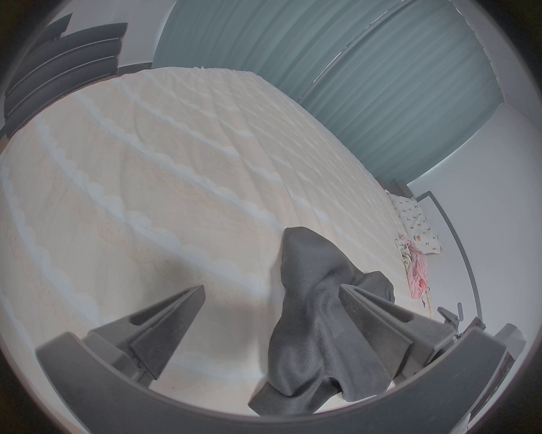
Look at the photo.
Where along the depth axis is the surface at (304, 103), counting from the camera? The range from the camera to the surface at (304, 103) is 1.122 m.
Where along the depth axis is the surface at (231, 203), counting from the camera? The range from the camera to the surface at (231, 203) is 0.159 m.
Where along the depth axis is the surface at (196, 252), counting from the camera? The range from the camera to the surface at (196, 252) is 0.114 m.
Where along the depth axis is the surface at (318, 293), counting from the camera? The range from the camera to the surface at (318, 293) is 0.133 m.
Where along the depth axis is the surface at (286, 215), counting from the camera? The range from the camera to the surface at (286, 215) is 0.198 m.
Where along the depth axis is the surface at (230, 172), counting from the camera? The range from the camera to the surface at (230, 172) is 0.181 m.
